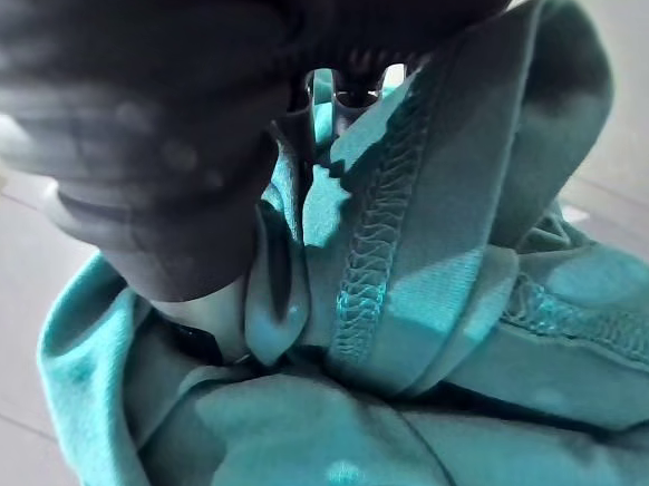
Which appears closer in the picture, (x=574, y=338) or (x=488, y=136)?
(x=488, y=136)

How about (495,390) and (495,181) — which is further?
(495,390)

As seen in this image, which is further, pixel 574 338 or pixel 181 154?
pixel 574 338

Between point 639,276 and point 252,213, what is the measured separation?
98 mm

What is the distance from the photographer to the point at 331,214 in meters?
0.09

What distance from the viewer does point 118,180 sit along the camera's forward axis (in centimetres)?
6.1

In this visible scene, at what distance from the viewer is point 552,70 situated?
71 millimetres

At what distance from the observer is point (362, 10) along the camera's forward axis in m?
0.05

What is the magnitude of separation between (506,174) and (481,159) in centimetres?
1.8

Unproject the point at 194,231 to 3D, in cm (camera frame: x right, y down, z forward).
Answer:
(-2.8, -0.3, 7.1)

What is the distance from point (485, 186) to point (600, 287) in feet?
0.16

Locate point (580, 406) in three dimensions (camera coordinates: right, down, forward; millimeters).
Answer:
(70, 45, 93)

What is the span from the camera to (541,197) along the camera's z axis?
0.09 m

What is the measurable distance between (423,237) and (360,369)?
0.119 ft

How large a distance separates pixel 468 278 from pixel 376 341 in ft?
0.09

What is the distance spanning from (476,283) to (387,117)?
4.2 centimetres

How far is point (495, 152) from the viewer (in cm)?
6.8

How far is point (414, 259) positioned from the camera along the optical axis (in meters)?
0.08

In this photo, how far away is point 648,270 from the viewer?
9.0 centimetres

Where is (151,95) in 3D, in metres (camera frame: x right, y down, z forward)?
(-0.023, -0.020, 0.045)

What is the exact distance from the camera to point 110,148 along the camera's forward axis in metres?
0.06
